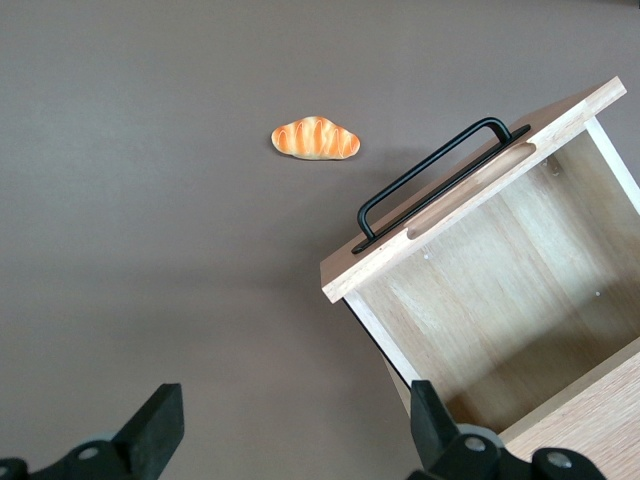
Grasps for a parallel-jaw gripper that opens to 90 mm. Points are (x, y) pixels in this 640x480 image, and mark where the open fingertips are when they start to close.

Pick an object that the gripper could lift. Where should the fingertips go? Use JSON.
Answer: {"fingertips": [[317, 113], [317, 166]]}

